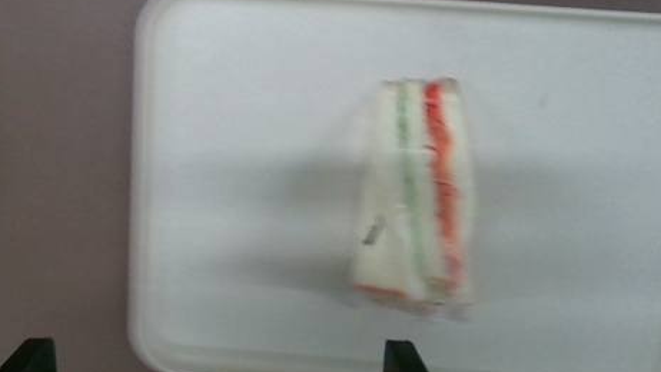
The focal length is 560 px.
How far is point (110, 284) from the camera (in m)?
0.389
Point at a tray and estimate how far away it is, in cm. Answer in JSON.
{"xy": [233, 178], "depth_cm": 36.7}
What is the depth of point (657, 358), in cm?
36.9
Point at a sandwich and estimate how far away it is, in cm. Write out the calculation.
Position in the image: (415, 199)
Edge pixels: (409, 307), (421, 80)
Apparent size = √((421 - 409)² + (307 - 80)²) = 227 px
Physical size ≈ 14.6 cm
Depth = focal length · physical size / apparent size = 560 · 14.6 / 227 = 36.0 cm
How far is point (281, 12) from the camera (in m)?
0.346
